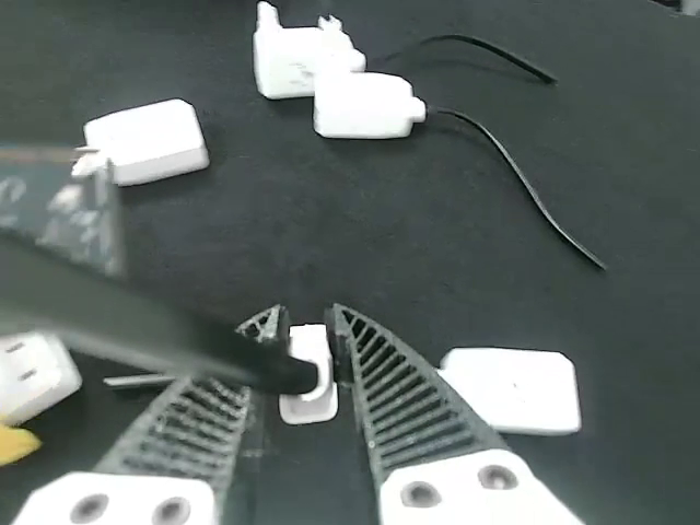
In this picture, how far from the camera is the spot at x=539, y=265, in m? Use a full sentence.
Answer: The spot at x=539, y=265 sits 0.240 m from the camera.
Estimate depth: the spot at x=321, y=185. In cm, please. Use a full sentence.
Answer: From where the picture was taken, the spot at x=321, y=185 is about 25.1 cm away.
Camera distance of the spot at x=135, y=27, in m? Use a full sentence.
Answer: The distance from the camera to the spot at x=135, y=27 is 0.288 m.
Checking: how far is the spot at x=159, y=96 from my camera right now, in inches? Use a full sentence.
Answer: The depth of the spot at x=159, y=96 is 10.5 in.
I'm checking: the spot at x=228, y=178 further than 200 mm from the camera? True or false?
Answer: true
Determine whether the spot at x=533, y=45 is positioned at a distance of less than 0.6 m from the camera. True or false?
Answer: true
